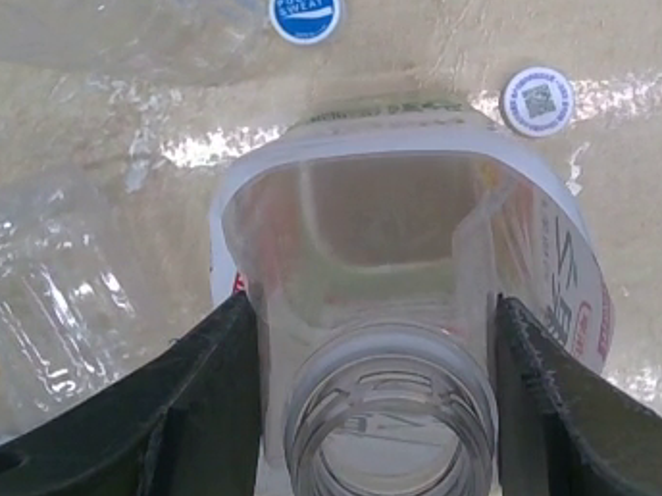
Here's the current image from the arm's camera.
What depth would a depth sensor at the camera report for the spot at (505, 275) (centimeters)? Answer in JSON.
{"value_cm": 15.6}
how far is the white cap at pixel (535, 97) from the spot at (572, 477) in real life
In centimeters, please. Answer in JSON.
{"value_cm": 24.5}
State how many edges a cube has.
Twelve
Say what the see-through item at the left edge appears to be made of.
Clear plastic
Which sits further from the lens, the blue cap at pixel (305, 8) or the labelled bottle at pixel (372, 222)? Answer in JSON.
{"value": "blue cap"}
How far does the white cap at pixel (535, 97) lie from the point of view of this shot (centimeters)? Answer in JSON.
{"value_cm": 29.4}
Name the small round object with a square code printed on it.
A bottle cap
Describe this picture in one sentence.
A black two-fingered gripper holds a clear container with a partly loose printed label above a pale, shiny surface where two caps and other clear plastic items lie.
